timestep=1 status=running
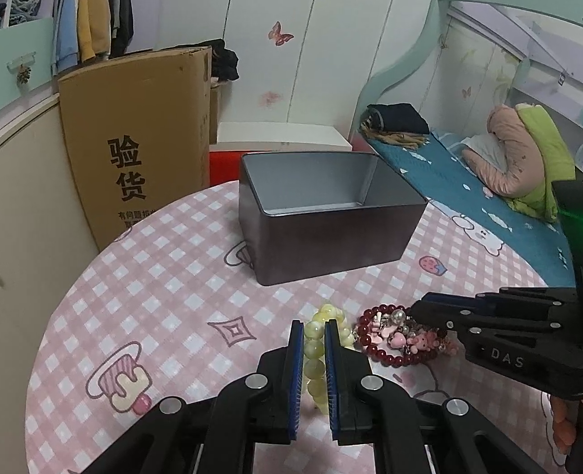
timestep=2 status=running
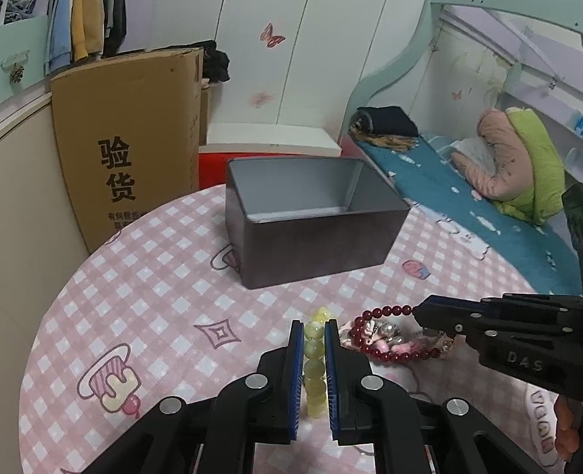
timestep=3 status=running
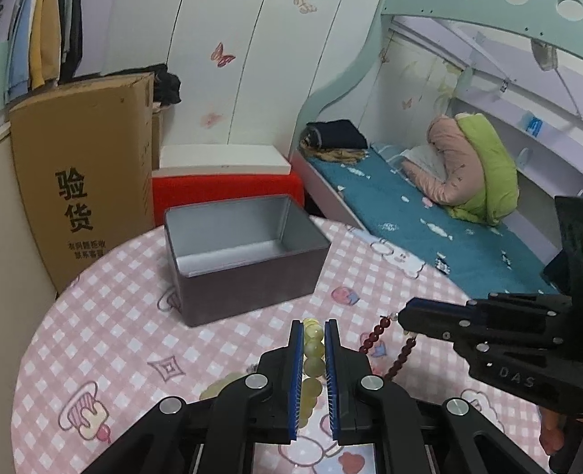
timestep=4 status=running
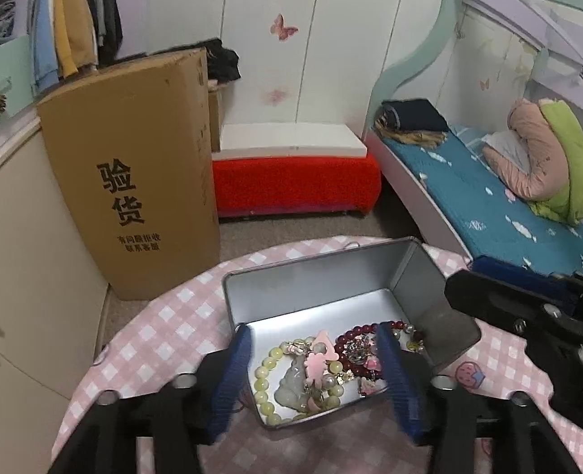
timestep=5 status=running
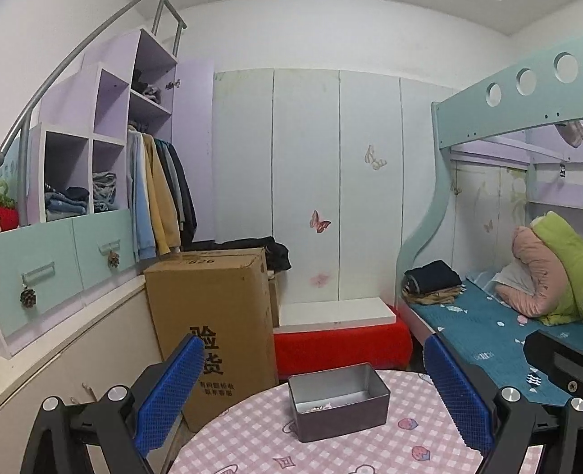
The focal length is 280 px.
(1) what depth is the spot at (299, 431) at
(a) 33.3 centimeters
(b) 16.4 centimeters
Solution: a
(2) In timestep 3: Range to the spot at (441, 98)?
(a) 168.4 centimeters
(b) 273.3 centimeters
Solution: a
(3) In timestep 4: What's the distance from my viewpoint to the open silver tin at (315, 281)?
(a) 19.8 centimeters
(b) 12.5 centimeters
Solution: a
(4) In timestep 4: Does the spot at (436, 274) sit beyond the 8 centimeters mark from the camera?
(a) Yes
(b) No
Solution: a
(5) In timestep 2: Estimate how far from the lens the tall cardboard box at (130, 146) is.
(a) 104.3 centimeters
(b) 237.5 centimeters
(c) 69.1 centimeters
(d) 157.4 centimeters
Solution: c
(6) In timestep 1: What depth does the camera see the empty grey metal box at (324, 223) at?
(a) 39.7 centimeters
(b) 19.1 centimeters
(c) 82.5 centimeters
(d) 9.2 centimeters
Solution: b
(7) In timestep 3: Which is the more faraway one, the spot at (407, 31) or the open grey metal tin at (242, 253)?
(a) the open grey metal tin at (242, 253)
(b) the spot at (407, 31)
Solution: b
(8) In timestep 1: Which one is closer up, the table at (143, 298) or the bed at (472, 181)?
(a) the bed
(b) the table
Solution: b
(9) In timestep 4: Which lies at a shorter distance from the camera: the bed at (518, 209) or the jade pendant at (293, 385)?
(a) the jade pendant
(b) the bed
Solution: a
